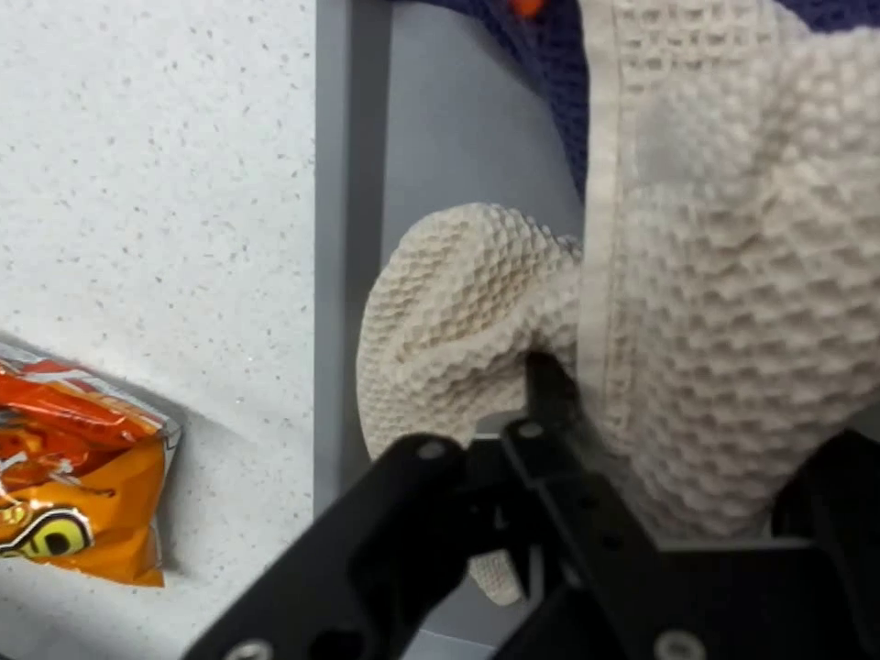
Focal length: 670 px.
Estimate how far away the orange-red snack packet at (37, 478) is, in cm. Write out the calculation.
True size ~ 8.3 cm
Edge pixels: (23, 557), (58, 361)
Size in pixels = sqrt((58 - 23)**2 + (557 - 361)**2) = 199 px
Depth = focal length * true size / size in pixels = 670 * 8.3 / 199 = 27.9 cm
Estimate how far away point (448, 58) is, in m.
0.226
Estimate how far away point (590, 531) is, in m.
0.089
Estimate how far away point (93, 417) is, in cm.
26.5
